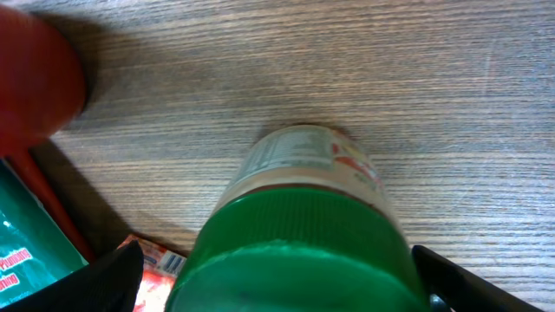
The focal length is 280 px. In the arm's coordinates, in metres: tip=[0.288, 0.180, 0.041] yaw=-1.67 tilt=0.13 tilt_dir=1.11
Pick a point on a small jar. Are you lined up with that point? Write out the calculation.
Small jar: pixel (301, 250)
Going straight down, the gripper lands at: (288, 184)
Error right in the image ≈ 0.009 m
Error up in the image ≈ 0.028 m, ignoring height (the point only appears below the landing spot because of the viewpoint)
Image right, in the arm's axes = (cos(yaw), sin(yaw)) = (cos(-1.67), sin(-1.67)) = (-0.099, -0.995)
Image up, in the arm's axes = (-sin(yaw), cos(yaw)) = (0.995, -0.099)
Move = error right · image right + error up · image up = 0.009 · (-0.099, -0.995) + 0.028 · (0.995, -0.099) = (0.027, -0.012) m
Goal = tip + move = (0.288, 0.180) + (0.027, -0.012) = (0.315, 0.168) m
Length of the move = √(0.027² + (-0.012)²) = 0.030 m
Lined up (within 0.02 m)? 0.030 ≥ 0.02, so no
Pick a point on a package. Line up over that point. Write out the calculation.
Package: pixel (165, 263)
Going straight down, the gripper lands at: (288, 184)
Error right in the image ≈ -0.068 m
Error up in the image ≈ -0.049 m
Image right, in the arm's axes = (cos(yaw), sin(yaw)) = (cos(-1.67), sin(-1.67)) = (-0.099, -0.995)
Image up, in the arm's axes = (-sin(yaw), cos(yaw)) = (0.995, -0.099)
Move = error right · image right + error up · image up = -0.068 · (-0.099, -0.995) + (-0.049) · (0.995, -0.099) = (-0.042, 0.073) m
Goal = tip + move = (0.288, 0.180) + (-0.042, 0.073) = (0.246, 0.253) m
Length of the move = √((-0.042)² + 0.073²) = 0.084 m
Lined up before moving (within 0.02 m)? 0.084 ≥ 0.02, so no
